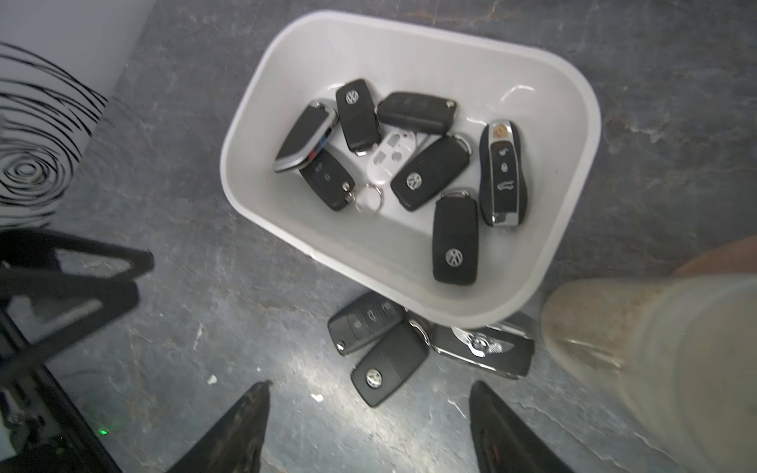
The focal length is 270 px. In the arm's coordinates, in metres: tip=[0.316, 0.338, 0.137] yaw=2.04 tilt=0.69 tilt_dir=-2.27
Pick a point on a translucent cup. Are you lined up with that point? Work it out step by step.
Translucent cup: pixel (639, 369)
Where the gripper would land if lowered vertically: (419, 330)
Offset right in the image ≈ 0.086 m
Offset up in the image ≈ 0.009 m (measured in the arm's xy plane; from this camera angle, the point appears below the landing spot)
Image right, in the arm's axes = (cos(yaw), sin(yaw)) = (cos(2.04), sin(2.04)) = (-0.452, 0.892)
Image up, in the arm's axes = (-sin(yaw), cos(yaw)) = (-0.892, -0.452)
Move = offset right × image right + offset up × image up = 0.086 × (-0.452, 0.892) + 0.009 × (-0.892, -0.452) = (-0.047, 0.073) m
New position = tip + move = (0.316, 0.338) + (-0.047, 0.073) = (0.269, 0.411) m
Length of the move = √((-0.047)² + 0.073²) = 0.087 m
Lined up (within 0.02 m)? 0.087 ≥ 0.02, so no
